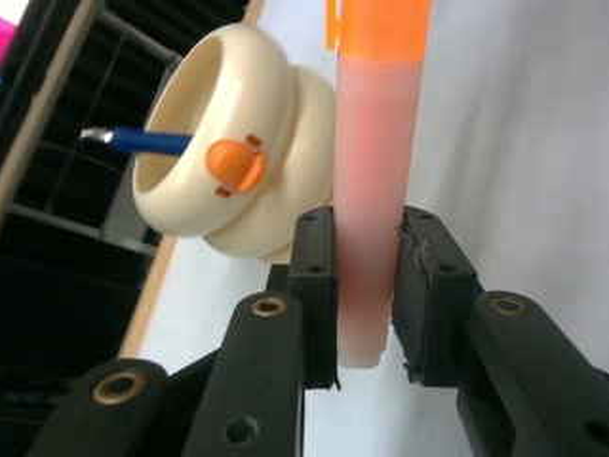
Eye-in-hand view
1. Need depth of the orange-capped marker at (x=377, y=143) from the camera.
About 0.080 m
2. Estimate the camera's range to point (x=497, y=311).
About 0.068 m
3. Point (x=531, y=122) nearer to the lens than point (x=497, y=345)? Write 1 for yes and 0 for no.
0
4. Would you say point (x=571, y=259) lies more than 0.29 m from where the camera is? Write 1 for yes and 0 for no.
0
5. Point (x=255, y=170) and point (x=497, y=345): distance?
About 0.114 m
